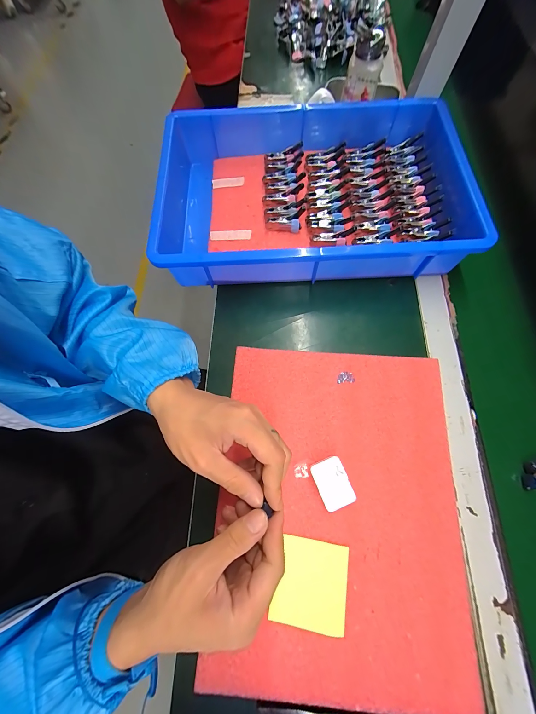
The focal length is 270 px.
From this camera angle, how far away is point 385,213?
40.7 centimetres

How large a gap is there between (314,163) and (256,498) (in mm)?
506

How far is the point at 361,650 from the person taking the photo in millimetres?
258

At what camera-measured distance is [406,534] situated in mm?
289

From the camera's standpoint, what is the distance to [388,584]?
10.80 inches

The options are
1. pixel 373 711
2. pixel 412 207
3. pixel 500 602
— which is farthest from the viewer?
pixel 412 207

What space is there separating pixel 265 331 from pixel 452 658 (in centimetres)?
39.4

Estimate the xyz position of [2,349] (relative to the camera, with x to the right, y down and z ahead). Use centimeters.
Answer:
(-22.8, -0.6, 22.9)

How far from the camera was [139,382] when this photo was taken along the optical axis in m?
0.25

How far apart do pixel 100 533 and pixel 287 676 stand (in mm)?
277

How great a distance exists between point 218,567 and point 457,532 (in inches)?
10.27

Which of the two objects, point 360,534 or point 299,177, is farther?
point 299,177

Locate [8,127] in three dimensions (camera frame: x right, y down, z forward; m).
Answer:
(-1.552, -1.378, 1.593)

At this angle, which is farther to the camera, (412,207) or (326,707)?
(412,207)

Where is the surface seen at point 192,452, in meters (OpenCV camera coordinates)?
(-0.062, 0.079, 0.219)

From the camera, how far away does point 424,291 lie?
0.39 metres

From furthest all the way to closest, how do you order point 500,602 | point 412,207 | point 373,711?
point 412,207
point 500,602
point 373,711

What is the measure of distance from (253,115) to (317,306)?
0.32 m

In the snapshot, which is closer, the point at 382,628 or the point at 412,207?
the point at 382,628

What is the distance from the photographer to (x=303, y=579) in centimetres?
28.0

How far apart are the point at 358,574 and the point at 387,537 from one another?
0.05 m

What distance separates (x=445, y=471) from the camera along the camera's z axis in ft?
1.01

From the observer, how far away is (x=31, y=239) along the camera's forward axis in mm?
264
